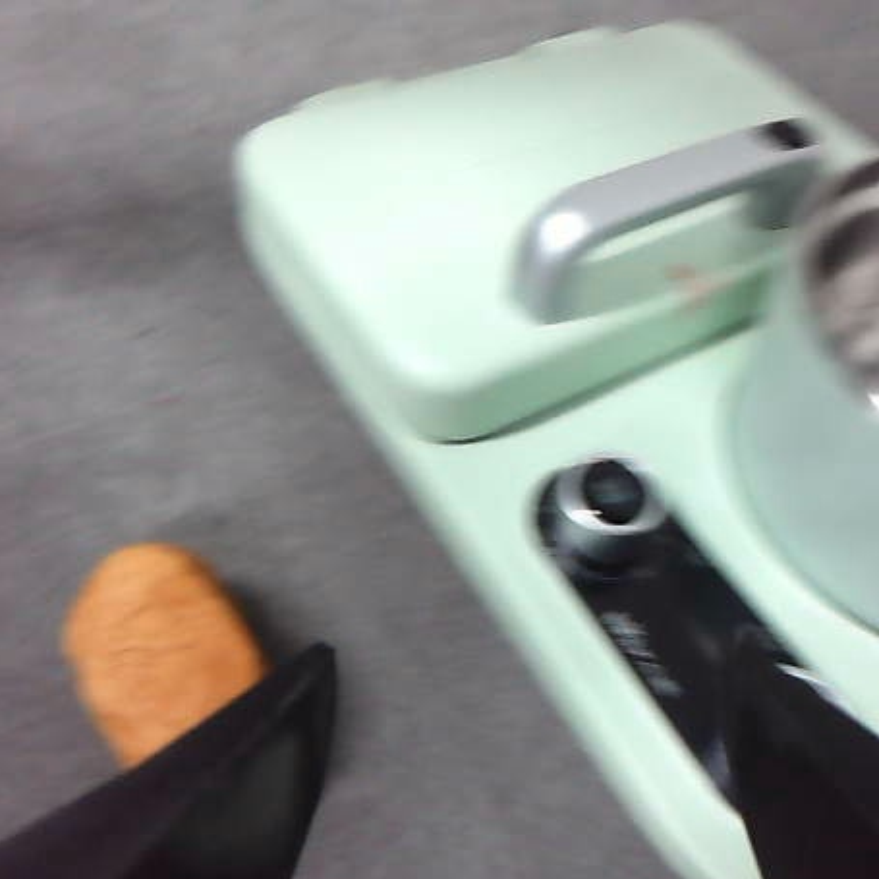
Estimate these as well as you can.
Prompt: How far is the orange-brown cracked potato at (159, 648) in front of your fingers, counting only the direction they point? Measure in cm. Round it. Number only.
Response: 12

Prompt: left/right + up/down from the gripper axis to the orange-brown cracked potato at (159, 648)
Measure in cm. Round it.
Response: 11 to the left, 8 down

